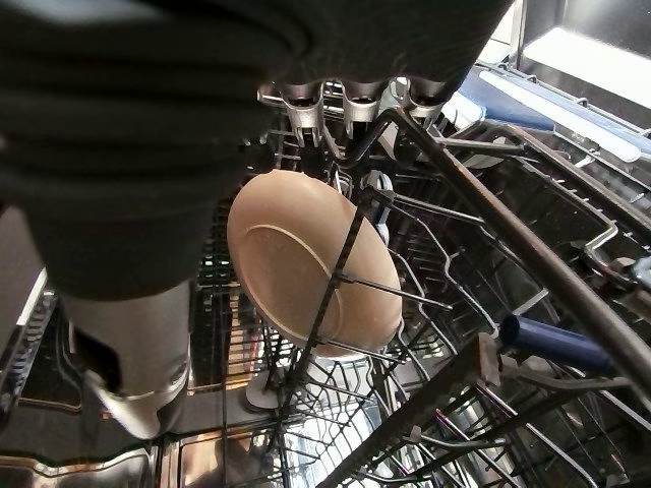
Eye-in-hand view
further back: point (x=76, y=234) or point (x=405, y=56) = Point (x=405, y=56)
further back: point (x=27, y=219) or point (x=419, y=138) = Point (x=419, y=138)
further back: point (x=117, y=237) or point (x=332, y=74) = Point (x=332, y=74)
point (x=169, y=377) z distance from camera = 9.8 cm
dist point (x=419, y=138) to point (x=332, y=74) = 6.1 cm
distance from point (x=405, y=56) to point (x=117, y=237) = 8.9 cm
distance between point (x=76, y=234) and point (x=27, y=219) = 1.0 cm
